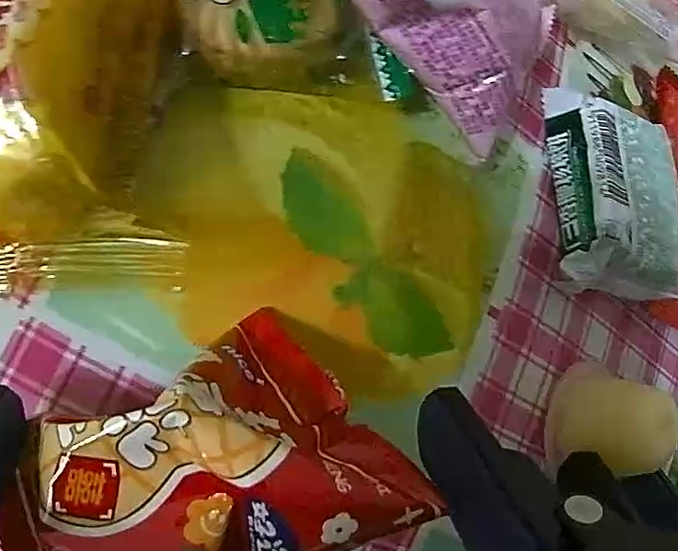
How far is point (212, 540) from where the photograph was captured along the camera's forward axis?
8.4cm

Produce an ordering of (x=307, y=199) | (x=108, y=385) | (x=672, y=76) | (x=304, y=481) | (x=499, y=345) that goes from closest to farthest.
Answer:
(x=304, y=481), (x=108, y=385), (x=307, y=199), (x=499, y=345), (x=672, y=76)

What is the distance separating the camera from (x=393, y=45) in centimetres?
13.3

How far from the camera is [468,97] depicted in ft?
0.458

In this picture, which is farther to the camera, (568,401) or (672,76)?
(672,76)

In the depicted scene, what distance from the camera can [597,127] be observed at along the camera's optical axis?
0.169m

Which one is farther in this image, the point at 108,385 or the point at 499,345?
the point at 499,345

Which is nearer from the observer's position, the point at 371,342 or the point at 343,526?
the point at 343,526

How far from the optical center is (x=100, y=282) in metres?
0.125

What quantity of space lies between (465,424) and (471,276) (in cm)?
7.5

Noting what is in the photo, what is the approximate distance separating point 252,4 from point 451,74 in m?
0.053

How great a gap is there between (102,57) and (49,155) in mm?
30

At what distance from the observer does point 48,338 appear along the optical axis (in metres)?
0.118

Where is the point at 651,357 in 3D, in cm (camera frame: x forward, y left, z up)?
(20.5, -13.0, -3.4)

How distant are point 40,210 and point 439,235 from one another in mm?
113

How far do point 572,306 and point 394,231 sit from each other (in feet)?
0.249

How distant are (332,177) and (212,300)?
4.8 centimetres

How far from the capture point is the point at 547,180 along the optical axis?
18.9 cm

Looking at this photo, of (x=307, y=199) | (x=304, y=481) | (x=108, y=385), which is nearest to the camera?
(x=304, y=481)

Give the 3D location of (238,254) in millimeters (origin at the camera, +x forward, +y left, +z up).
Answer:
(141, 25, 5)

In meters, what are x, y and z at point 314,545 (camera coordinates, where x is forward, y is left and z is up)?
(0.090, 0.002, -0.047)

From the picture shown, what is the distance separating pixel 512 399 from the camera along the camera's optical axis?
17.2 cm

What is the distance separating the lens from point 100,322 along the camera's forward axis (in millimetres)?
124
